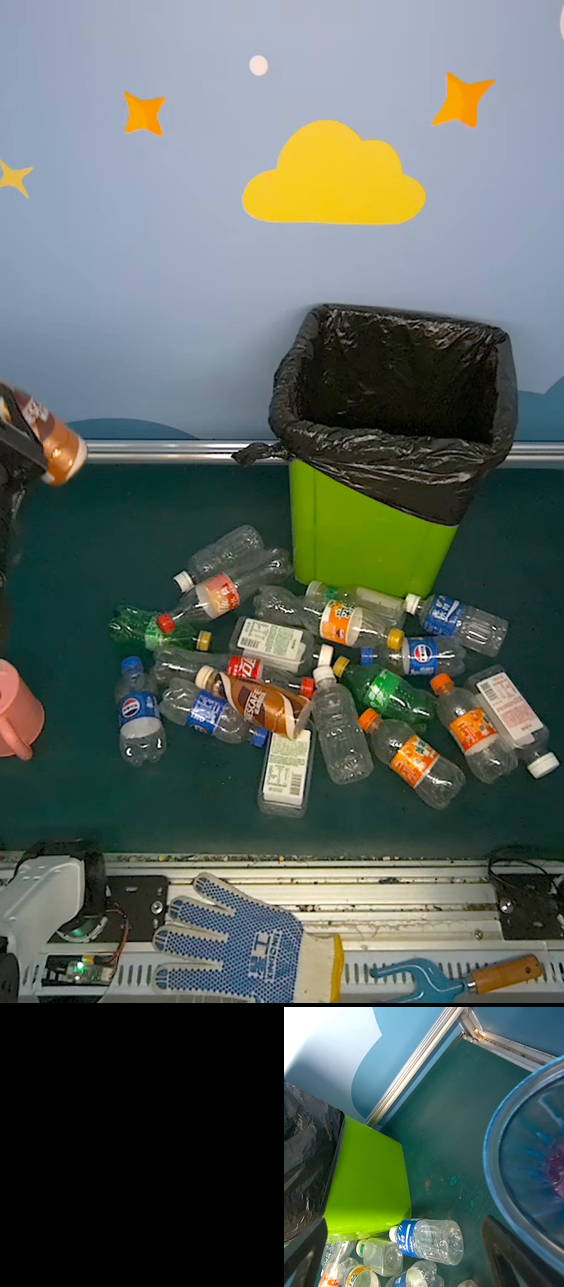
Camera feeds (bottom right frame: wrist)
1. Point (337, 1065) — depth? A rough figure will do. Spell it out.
Thirty-nine centimetres.
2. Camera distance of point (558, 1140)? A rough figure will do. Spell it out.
Twelve centimetres.
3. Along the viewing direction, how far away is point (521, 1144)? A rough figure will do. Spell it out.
Eleven centimetres.
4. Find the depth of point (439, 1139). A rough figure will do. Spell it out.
Forty-one centimetres.
